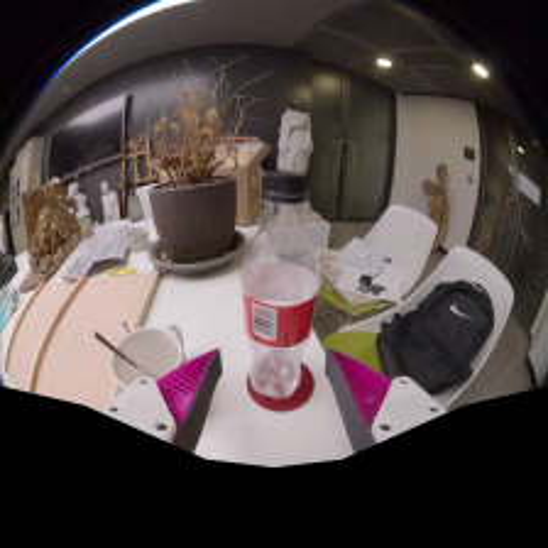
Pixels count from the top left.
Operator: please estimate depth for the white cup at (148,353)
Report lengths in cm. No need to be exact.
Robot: Depth: 22 cm.
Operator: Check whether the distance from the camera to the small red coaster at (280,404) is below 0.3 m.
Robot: Yes.
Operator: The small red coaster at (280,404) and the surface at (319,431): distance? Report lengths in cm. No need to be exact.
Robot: approx 6 cm
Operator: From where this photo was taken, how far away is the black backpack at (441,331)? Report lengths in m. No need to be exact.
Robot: 0.47 m, roughly.
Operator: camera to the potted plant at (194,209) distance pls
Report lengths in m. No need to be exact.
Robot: 0.41 m, roughly.
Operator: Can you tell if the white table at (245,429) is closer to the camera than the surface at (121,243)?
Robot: Yes.
